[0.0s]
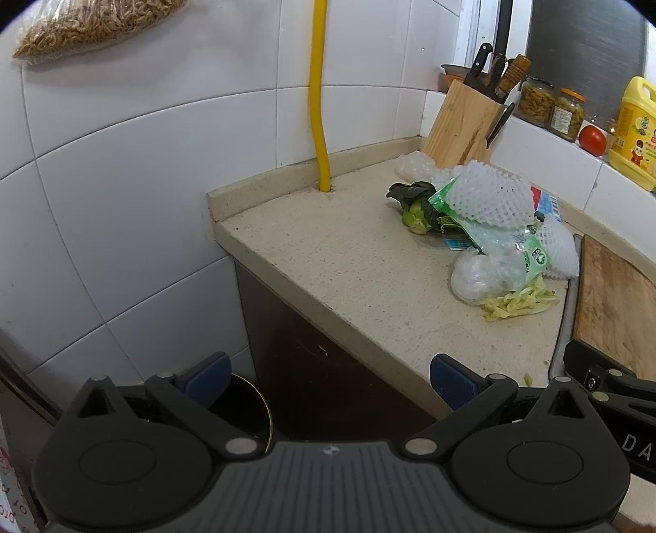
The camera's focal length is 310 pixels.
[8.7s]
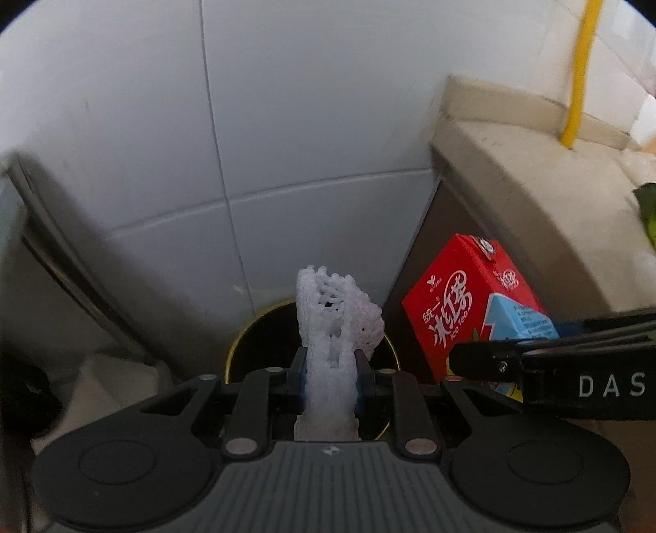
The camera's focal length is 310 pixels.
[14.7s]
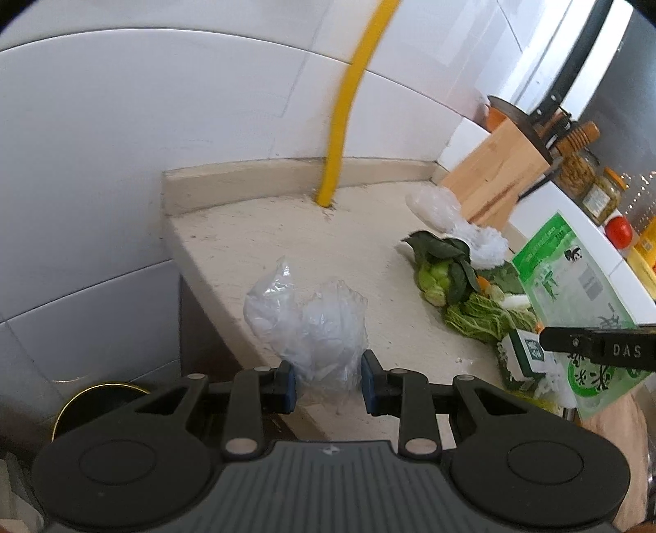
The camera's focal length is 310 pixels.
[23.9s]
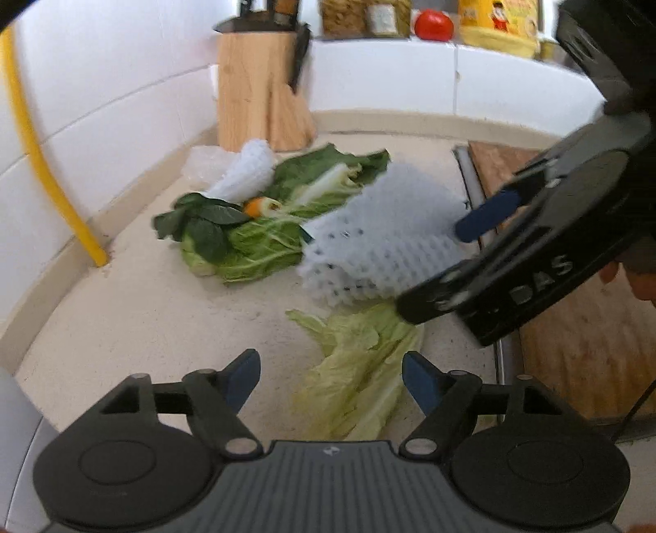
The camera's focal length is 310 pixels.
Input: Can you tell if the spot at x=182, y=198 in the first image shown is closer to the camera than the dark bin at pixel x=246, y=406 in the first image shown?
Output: Yes.
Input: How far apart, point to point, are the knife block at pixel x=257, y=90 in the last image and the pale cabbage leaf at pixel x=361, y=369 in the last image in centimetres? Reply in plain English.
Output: 40.7 centimeters or so.
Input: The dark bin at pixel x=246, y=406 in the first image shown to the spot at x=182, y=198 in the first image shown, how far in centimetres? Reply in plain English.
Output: Roughly 40.9 centimeters.
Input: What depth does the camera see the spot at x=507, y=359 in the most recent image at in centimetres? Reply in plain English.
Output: Looks like 16.2 centimeters.
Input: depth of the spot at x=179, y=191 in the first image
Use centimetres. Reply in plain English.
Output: About 34.1 centimeters.
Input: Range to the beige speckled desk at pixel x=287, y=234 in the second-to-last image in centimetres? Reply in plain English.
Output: The camera is 29.6 centimeters from the beige speckled desk at pixel x=287, y=234 in the second-to-last image.
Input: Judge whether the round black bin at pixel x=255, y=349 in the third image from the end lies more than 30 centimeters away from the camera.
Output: Yes.
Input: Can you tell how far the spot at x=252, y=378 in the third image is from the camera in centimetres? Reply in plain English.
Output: Estimated at 9.5 centimeters.
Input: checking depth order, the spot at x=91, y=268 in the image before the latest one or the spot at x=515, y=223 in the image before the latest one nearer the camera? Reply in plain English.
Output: It looks like the spot at x=91, y=268 in the image before the latest one is nearer.
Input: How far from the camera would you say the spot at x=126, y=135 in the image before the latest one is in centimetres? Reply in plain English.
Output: The depth is 17.7 centimeters.
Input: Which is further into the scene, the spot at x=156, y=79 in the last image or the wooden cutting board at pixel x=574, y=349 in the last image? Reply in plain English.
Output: The spot at x=156, y=79 in the last image is further away.
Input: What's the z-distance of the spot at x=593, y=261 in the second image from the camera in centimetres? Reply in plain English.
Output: Somewhere near 14.3 centimeters.
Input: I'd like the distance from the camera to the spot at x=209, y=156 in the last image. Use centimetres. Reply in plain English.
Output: Looks like 33.1 centimeters.
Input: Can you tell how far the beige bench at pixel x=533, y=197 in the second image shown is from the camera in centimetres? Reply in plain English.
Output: The camera is 17.0 centimeters from the beige bench at pixel x=533, y=197 in the second image shown.
